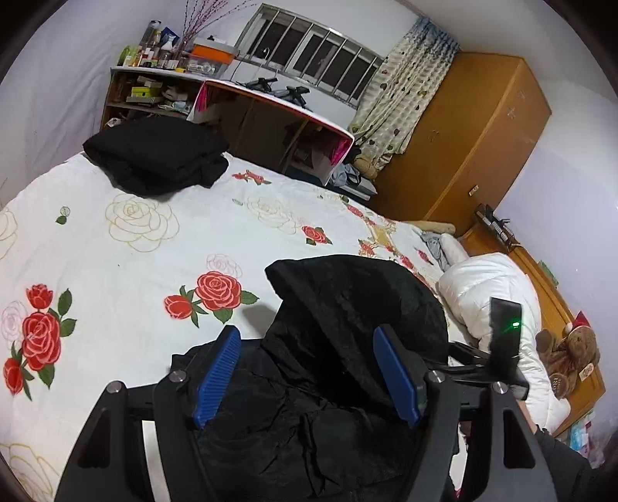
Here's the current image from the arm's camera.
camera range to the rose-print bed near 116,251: 32.8 centimeters.
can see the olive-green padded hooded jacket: No.
